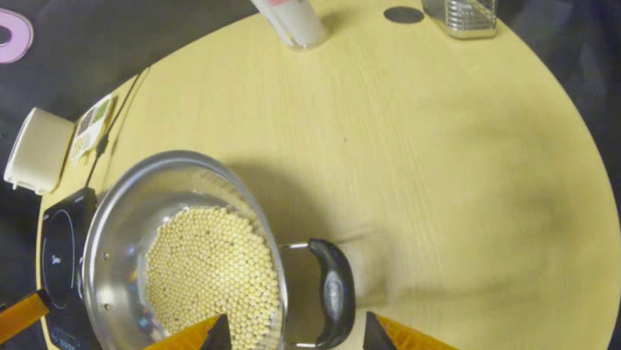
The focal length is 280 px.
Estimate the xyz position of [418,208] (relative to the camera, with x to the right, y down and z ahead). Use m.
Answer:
(0.099, 0.032, 0.236)

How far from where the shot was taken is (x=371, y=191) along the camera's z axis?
0.256m

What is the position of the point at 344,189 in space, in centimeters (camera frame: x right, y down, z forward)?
(3.3, 1.6, 26.5)

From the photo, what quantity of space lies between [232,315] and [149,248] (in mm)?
164

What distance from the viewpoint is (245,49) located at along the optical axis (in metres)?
0.403

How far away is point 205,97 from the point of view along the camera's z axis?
38.8 cm

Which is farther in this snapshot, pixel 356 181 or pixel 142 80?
pixel 142 80

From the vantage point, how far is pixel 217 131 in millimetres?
351

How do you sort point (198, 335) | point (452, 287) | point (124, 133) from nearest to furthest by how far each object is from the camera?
1. point (198, 335)
2. point (452, 287)
3. point (124, 133)

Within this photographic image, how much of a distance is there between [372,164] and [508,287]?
7.51 inches

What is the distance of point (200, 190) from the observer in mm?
289

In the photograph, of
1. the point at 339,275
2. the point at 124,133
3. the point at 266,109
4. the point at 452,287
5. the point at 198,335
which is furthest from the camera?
the point at 124,133

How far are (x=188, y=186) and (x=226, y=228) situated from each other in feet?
0.231

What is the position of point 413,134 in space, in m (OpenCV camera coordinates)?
(0.103, -0.048, 0.262)

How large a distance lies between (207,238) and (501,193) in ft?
1.034

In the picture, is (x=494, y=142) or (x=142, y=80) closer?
(x=494, y=142)

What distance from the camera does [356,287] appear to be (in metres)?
0.227

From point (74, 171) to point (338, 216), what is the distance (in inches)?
26.33

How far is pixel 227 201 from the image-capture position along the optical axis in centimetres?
28.6

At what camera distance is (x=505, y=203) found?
0.684 ft

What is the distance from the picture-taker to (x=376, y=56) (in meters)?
0.312

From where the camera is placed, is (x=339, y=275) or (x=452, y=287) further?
(x=452, y=287)

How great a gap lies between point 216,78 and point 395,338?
1.435 feet
